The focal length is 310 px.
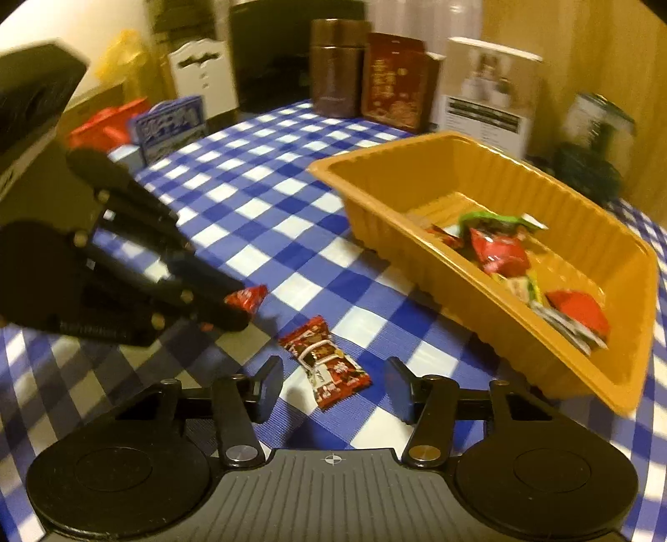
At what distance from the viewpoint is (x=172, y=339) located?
0.642ft

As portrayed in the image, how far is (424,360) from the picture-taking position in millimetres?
187

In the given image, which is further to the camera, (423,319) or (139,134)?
(139,134)

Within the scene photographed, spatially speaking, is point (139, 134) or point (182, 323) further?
point (139, 134)

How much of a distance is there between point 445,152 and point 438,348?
0.755ft

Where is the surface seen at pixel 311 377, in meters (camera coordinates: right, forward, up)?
(-0.013, 0.175, -0.051)

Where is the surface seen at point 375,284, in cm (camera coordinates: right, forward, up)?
(3.2, 23.4, 0.3)

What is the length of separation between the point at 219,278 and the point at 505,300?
0.533 ft

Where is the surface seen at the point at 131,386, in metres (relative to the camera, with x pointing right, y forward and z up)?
(-0.133, 0.167, -0.065)

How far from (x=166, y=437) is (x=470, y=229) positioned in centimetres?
23.9

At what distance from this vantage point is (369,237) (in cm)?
24.8

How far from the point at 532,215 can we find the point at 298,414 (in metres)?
0.29

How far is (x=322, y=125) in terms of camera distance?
480 millimetres

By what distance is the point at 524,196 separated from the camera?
0.27 m

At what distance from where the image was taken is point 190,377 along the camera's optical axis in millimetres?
177

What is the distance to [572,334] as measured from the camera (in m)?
0.12

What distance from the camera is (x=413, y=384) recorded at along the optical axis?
0.10 meters

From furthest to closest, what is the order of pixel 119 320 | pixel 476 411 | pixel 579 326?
1. pixel 579 326
2. pixel 119 320
3. pixel 476 411

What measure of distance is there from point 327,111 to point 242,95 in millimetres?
521

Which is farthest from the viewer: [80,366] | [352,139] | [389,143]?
[352,139]

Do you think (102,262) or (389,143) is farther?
(389,143)

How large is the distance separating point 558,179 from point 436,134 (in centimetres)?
24.3

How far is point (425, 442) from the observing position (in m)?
0.06
